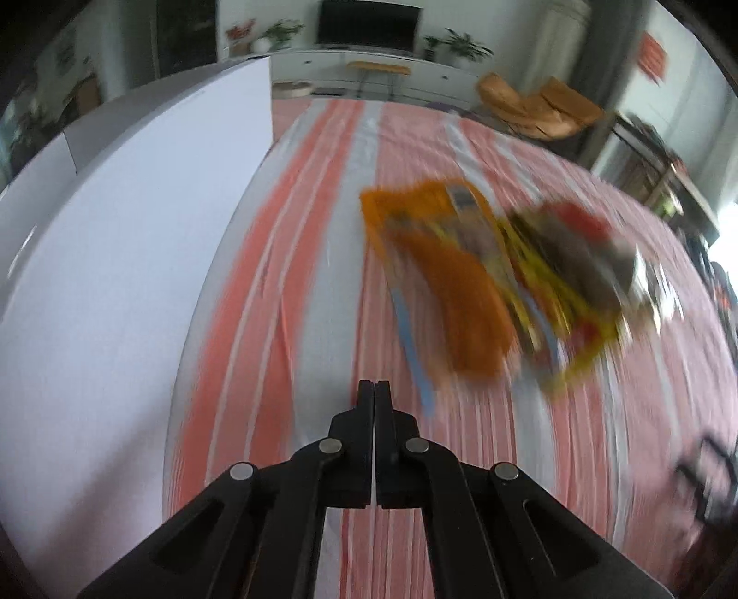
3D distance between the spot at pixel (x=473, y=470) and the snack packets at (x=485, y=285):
0.10 m
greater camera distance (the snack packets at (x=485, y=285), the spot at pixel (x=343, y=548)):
the snack packets at (x=485, y=285)
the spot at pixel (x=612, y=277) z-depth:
0.13 m
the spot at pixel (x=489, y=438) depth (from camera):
0.12 m
